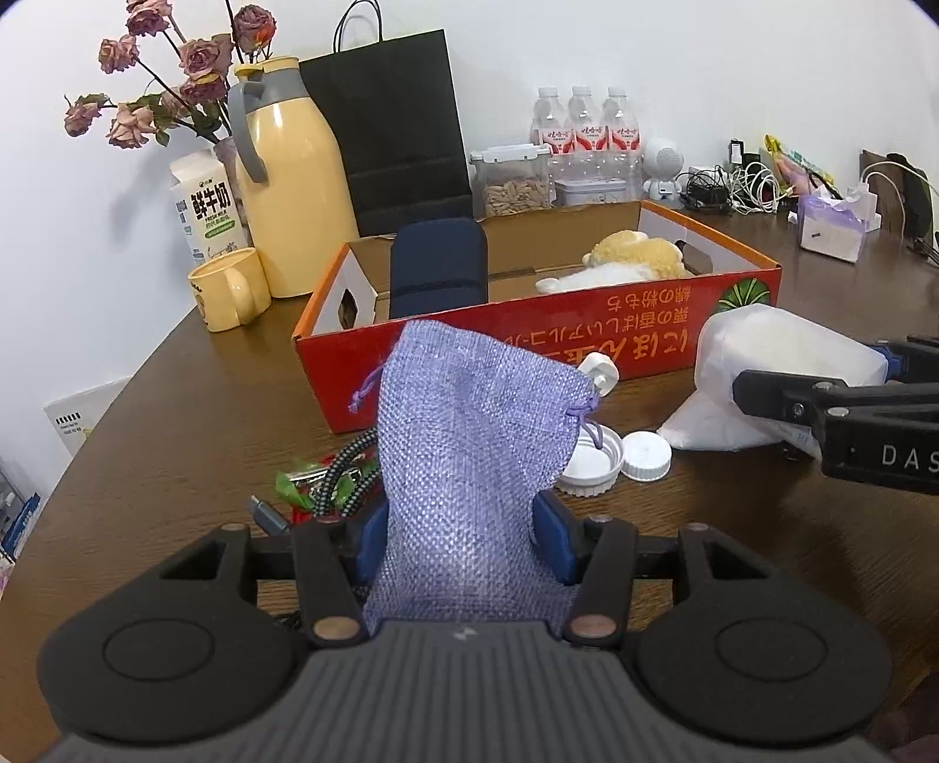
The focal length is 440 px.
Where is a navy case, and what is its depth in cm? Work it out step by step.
Pixel: (439, 267)
Edges: (389, 271), (487, 262)
Size in the image = √((487 - 389)² + (271 - 262)²) = 98 px
Physical size ≈ 7.1 cm
Distance = focal length · physical size / size in the image = 440 · 7.1 / 98 = 31.9 cm
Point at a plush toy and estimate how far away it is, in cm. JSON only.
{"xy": [631, 259], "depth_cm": 28.5}
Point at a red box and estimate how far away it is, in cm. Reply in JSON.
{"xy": [646, 335], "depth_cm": 25.4}
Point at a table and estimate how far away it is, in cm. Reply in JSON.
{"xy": [176, 411], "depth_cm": 33.1}
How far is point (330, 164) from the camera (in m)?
0.462
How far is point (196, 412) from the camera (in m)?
0.325
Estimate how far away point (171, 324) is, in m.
0.749
